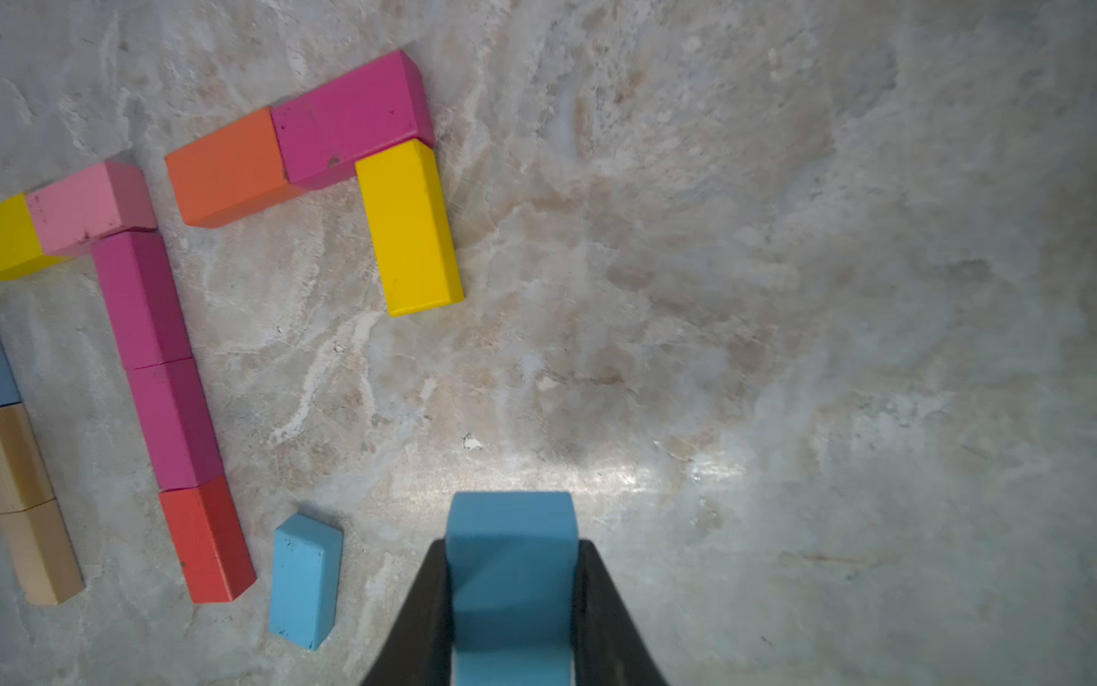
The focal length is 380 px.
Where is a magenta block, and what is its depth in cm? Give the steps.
Pixel: (363, 112)
Opposite edges: (280, 149), (424, 95)
Size in the image = sqrt((424 - 280)**2 + (149 - 95)**2) = 154 px
Real size ~ 6.4 cm
Depth = focal length * real size / size in the image = 380 * 6.4 / 154 = 15.8 cm
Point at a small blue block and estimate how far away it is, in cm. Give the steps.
Pixel: (306, 541)
Opposite edges: (298, 645), (310, 519)
Size in the image = sqrt((310 - 298)**2 + (645 - 519)**2) = 127 px
Real size ~ 6.2 cm
Depth = focal length * real size / size in the image = 380 * 6.2 / 127 = 18.6 cm
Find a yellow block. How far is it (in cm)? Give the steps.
Pixel: (397, 175)
Opposite edges: (372, 235), (447, 218)
Size in the image = sqrt((447 - 372)**2 + (235 - 218)**2) = 77 px
Real size ~ 3.1 cm
Depth = focal length * real size / size in the image = 380 * 3.1 / 77 = 15.3 cm
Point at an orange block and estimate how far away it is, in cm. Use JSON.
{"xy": [226, 172], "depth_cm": 16.6}
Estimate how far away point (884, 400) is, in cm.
13.5
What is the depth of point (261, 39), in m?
0.170
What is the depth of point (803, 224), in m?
0.133
